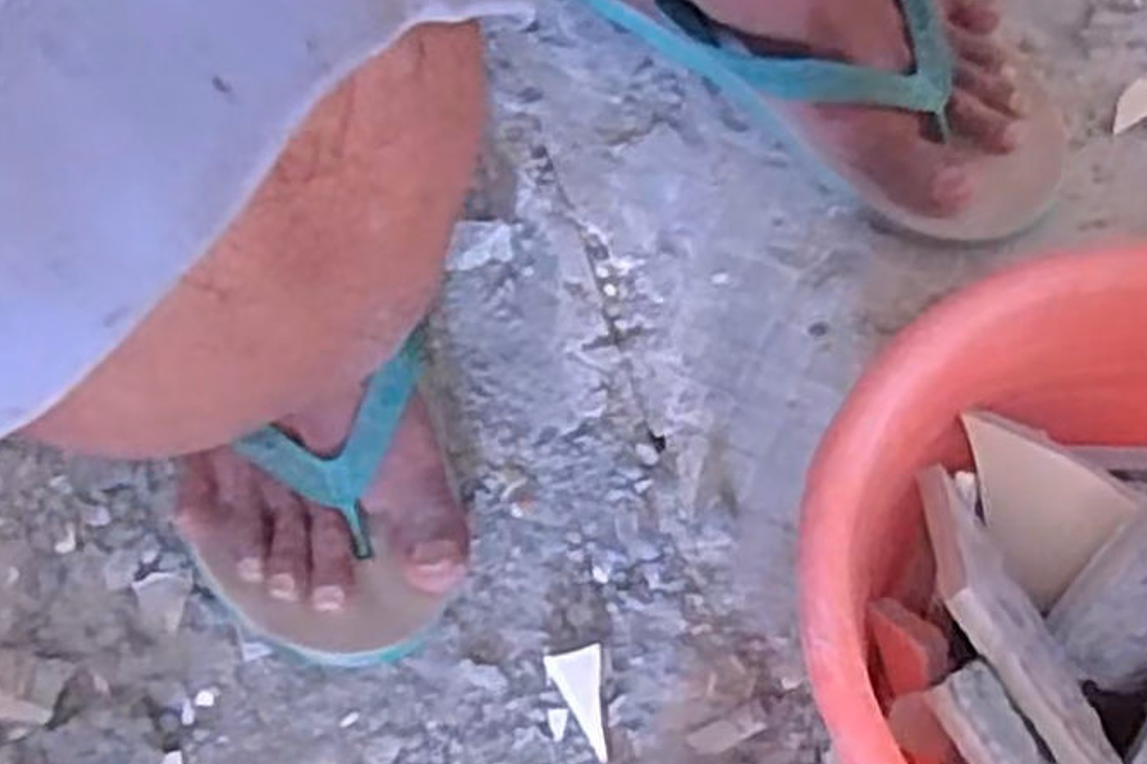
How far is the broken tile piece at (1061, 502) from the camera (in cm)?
46.1
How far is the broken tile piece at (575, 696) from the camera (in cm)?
52.7
